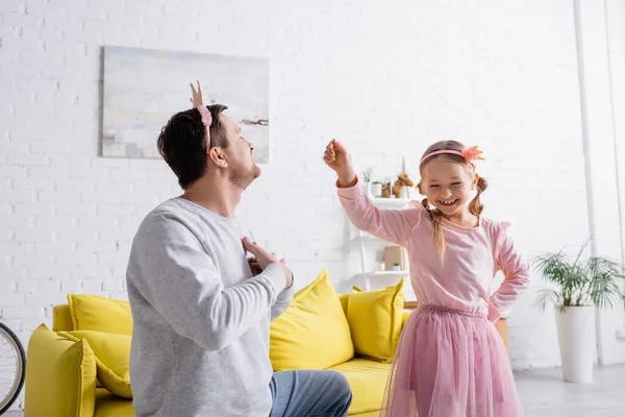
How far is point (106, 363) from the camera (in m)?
2.195
